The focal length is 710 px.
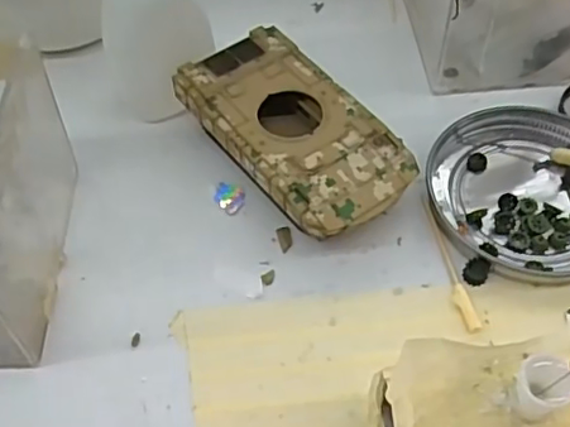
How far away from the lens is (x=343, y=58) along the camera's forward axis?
12.92 inches

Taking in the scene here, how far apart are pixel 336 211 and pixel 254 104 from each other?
0.057 meters

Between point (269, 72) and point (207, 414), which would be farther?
point (269, 72)

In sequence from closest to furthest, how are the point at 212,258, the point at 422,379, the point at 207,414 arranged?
the point at 422,379 < the point at 207,414 < the point at 212,258

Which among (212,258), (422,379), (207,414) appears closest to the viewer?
(422,379)

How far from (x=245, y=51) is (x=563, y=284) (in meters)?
0.152

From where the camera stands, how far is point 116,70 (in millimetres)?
284

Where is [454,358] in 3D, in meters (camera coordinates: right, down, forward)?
(0.048, 0.041, 0.199)

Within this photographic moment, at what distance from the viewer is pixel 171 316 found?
24.7 cm

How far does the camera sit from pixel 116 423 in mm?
227

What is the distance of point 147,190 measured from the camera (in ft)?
0.922

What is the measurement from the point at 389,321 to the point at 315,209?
0.046 meters

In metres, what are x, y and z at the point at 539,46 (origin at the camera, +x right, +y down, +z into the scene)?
(0.109, -0.072, 0.303)

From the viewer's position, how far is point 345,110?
271 millimetres

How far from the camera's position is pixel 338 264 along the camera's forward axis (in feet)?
0.847

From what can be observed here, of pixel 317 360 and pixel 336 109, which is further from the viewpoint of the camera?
pixel 336 109

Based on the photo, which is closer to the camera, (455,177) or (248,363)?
(248,363)

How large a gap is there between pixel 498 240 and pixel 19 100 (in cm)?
17.2

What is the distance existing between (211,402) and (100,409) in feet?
0.116

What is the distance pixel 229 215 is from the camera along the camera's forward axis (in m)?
0.273

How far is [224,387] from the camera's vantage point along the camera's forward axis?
23.2 centimetres

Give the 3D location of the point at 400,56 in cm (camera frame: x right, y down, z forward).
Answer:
(5.3, -7.2, 32.5)

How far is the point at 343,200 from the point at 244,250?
0.042 meters
